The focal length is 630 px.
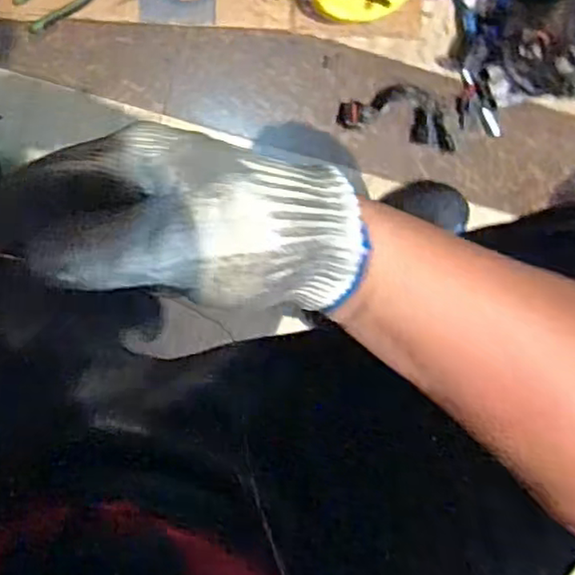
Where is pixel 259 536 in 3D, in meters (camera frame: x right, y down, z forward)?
(-0.023, 0.144, 0.428)

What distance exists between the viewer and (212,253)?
0.224 m

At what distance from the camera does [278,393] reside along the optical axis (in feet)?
1.567

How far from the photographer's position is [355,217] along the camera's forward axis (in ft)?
0.842

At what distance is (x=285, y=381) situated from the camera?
0.480 meters

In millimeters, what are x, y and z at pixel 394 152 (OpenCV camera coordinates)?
(132, -177, 850)

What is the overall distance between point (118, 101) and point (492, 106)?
475 mm

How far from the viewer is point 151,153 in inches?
9.13

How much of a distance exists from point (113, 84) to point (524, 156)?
561 mm

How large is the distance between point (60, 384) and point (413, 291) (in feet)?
0.820

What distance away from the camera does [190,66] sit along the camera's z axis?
0.750m

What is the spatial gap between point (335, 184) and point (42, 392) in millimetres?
262

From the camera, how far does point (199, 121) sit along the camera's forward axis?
77.4cm

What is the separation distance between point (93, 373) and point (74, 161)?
0.234 meters

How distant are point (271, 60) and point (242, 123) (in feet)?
0.290

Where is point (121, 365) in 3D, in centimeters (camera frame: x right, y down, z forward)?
(-11.4, 5.2, 43.9)

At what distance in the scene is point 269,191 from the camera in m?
0.237

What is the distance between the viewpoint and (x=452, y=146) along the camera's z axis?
2.789ft
